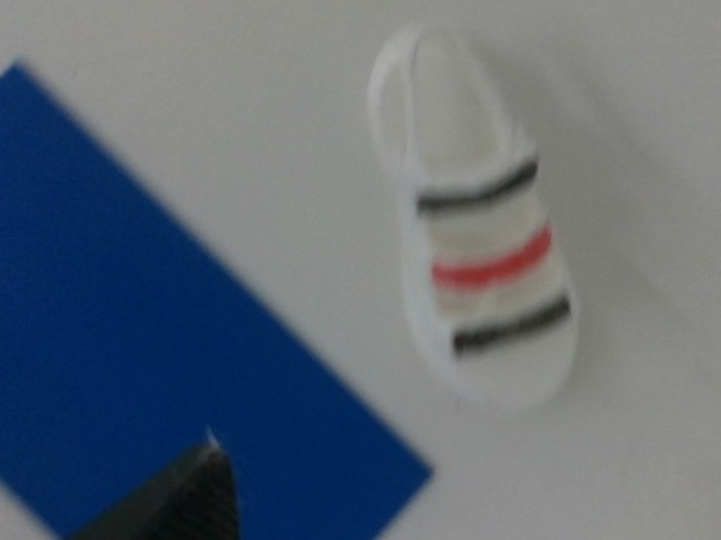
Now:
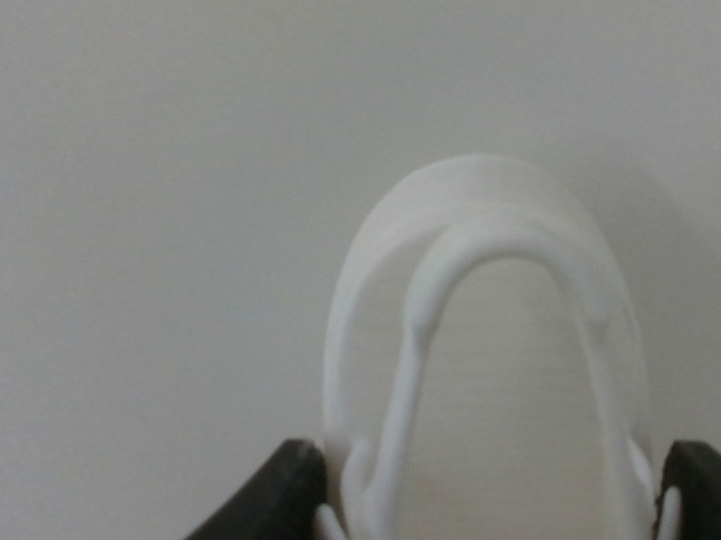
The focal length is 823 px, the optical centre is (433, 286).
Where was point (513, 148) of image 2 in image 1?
[479, 23]
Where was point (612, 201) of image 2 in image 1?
[527, 41]
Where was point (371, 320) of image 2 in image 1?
[427, 107]
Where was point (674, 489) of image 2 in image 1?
on the gripper
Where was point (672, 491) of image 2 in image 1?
on the gripper
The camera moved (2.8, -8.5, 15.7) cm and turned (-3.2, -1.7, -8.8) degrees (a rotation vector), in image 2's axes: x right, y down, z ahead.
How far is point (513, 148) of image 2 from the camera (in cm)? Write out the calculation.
Same point in image 1: (479, 23)
Lens distortion: small
Corrected for the turn = (479, 23) rotated by (3.2, 1.7, 8.8) degrees = (549, -17)
Disparity in y = -17 - 148 = -165 px
Pixels from centre = -17 - 286 = -303 px
Depth = (focal length × move down - pixels from centre × move ahead) / disparity = (823 × (-8.5) - (-303) × 15.7) / (-165) = (-6995.5 - (-4757.1)) / (-165) = -2238.4 / (-165) = 13.6 cm
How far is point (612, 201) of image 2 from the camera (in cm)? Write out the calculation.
Same point in image 1: (527, 41)
Lens distortion: small
Corrected for the turn = (527, 41) rotated by (3.2, 1.7, 8.8) degrees = (595, 9)
Disparity in y = 9 - 201 = -192 px
Pixels from centre = 9 - 286 = -277 px
Depth = (focal length × move down - pixels from centre × move ahead) / disparity = (823 × (-8.5) - (-277) × 15.7) / (-192) = (-6995.5 - (-4348.9)) / (-192) = -2646.6 / (-192) = 13.8 cm
